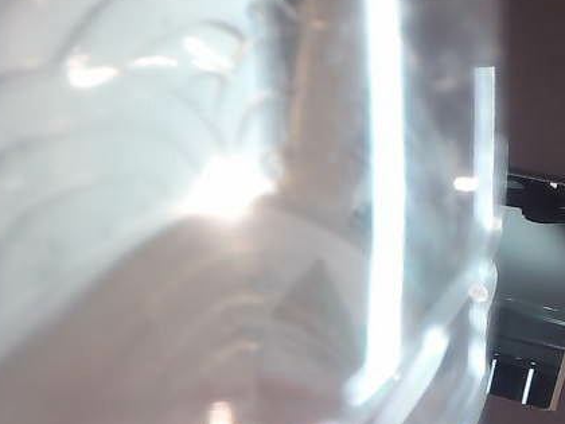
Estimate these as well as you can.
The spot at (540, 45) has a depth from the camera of 493 mm.
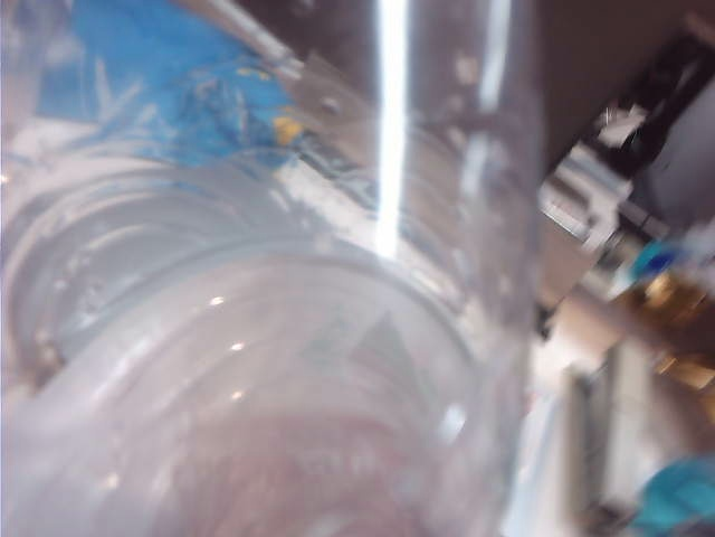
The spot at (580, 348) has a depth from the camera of 476 mm.
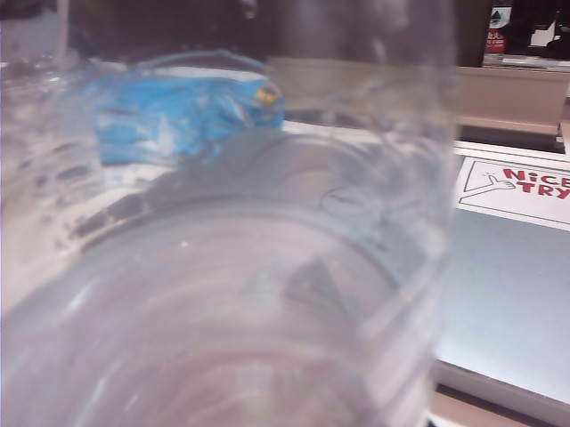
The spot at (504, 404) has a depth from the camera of 167 mm.
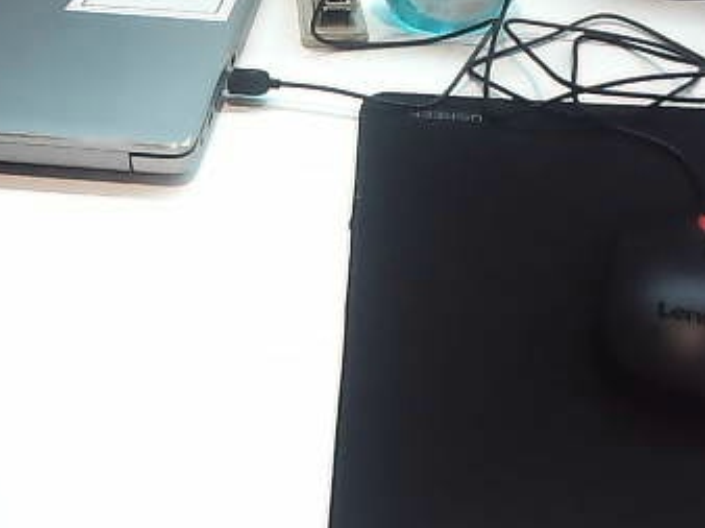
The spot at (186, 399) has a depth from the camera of 314 mm.
